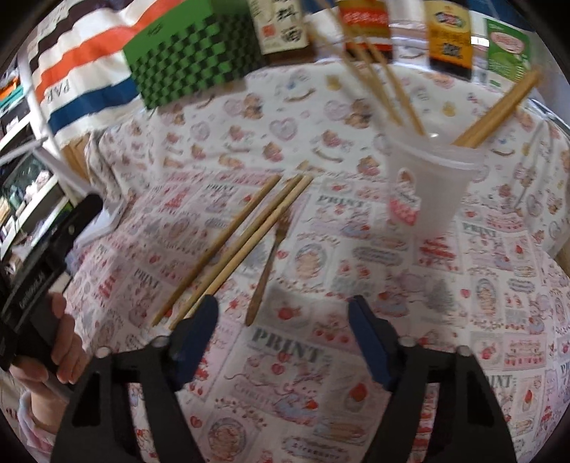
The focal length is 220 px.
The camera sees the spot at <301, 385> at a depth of 4.9 in.
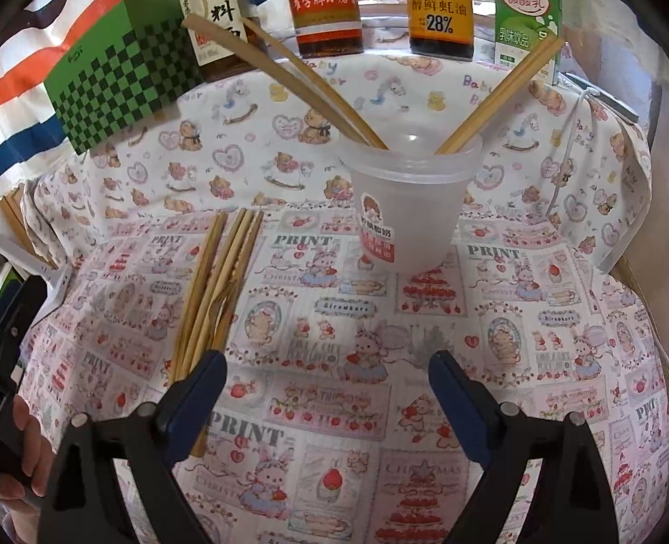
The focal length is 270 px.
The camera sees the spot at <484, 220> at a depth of 9.3 in.
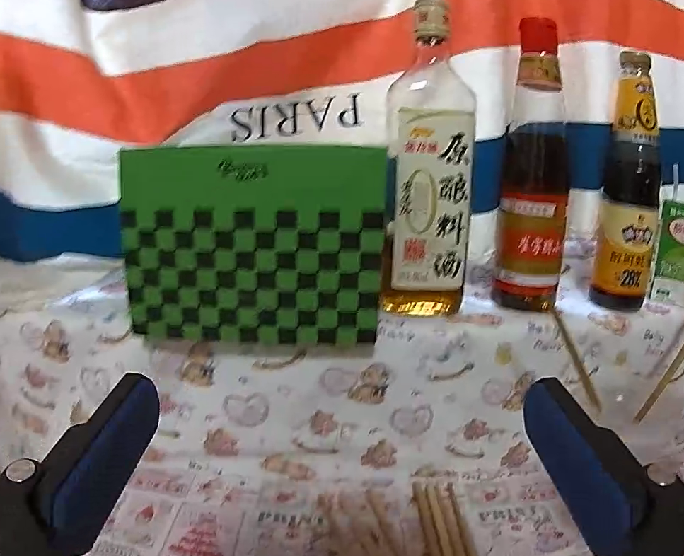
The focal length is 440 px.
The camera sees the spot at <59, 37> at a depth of 9.8 in.
